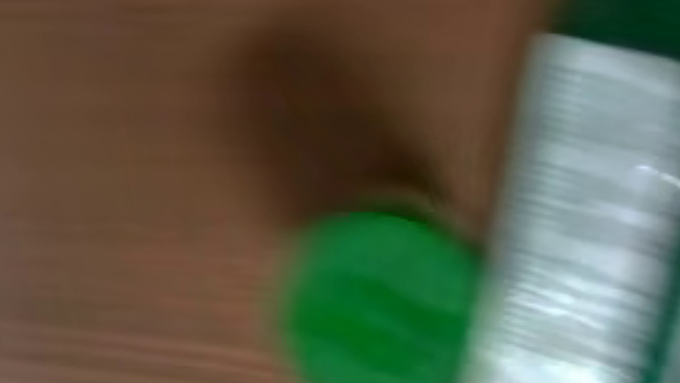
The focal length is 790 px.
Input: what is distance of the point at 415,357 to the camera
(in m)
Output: 0.245 m.
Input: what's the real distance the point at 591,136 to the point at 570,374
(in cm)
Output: 9.2 cm.
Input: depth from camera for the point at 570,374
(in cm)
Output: 31.2 cm.
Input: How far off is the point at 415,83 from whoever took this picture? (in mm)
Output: 317 mm.
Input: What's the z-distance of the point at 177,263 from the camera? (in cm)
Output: 34.0 cm.
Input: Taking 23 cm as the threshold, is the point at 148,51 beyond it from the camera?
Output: Yep.
